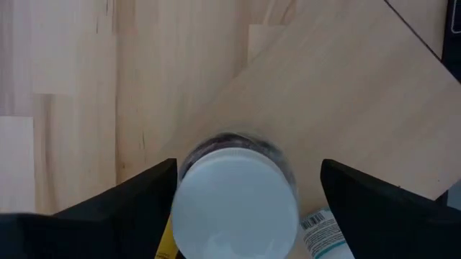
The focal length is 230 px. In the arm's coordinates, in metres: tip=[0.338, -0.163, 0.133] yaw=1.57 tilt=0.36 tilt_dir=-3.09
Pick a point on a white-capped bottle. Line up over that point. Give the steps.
White-capped bottle: pixel (234, 205)
Going straight down, the gripper lands at: (253, 172)
Offset right in the image ~ -0.008 m
Offset up in the image ~ -0.008 m
Image right, in the arm's axes = (cos(yaw), sin(yaw)) = (cos(1.57), sin(1.57)) = (0.001, 1.000)
Image up, in the arm's axes = (-sin(yaw), cos(yaw)) = (-1.000, 0.001)
Move = offset right * image right + offset up * image up = -0.008 * (0.001, 1.000) + (-0.008) * (-1.000, 0.001) = (0.008, -0.008) m
Goal = tip + move = (0.338, -0.163) + (0.008, -0.008) = (0.346, -0.171) m
Distance to move = sqrt(0.008**2 + (-0.008)**2) = 0.011 m
Lined up before the move (within 0.02 m)? 0.011 < 0.02, so yes
